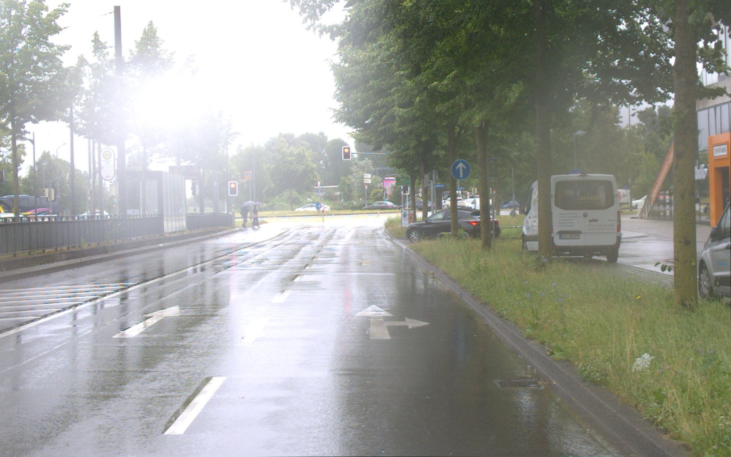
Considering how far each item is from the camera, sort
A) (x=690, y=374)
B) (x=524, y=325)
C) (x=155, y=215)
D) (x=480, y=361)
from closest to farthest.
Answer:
(x=690, y=374) < (x=524, y=325) < (x=480, y=361) < (x=155, y=215)

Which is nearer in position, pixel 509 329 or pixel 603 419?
pixel 603 419

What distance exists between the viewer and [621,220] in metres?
33.8

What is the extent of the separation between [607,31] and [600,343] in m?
11.2

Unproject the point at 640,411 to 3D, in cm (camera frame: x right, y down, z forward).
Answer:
(193, 130, 909)

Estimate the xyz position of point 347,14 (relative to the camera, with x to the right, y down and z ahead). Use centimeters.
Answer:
(-28, -357, 2240)

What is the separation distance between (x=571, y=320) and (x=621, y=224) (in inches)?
846

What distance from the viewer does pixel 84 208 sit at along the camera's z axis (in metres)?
37.8

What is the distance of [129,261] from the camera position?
39.6 meters

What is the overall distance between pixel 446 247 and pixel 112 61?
1310 centimetres

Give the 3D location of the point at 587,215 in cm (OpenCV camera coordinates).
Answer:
(580, -21, 3377)

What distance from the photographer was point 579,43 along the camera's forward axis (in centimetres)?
2113

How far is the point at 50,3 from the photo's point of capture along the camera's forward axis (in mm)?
33380

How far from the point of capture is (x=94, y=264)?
114ft

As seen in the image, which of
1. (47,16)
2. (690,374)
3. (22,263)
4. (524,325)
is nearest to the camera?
(690,374)

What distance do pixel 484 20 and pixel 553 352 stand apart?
10852 mm

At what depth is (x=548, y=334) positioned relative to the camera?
13.9 m

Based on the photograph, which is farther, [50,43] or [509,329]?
[50,43]

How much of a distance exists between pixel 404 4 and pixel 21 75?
14721 millimetres

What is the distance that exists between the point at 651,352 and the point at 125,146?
35752 mm

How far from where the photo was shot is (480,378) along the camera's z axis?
38132 millimetres

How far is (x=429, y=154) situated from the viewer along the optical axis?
60926mm

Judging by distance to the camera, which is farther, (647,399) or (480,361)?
(480,361)
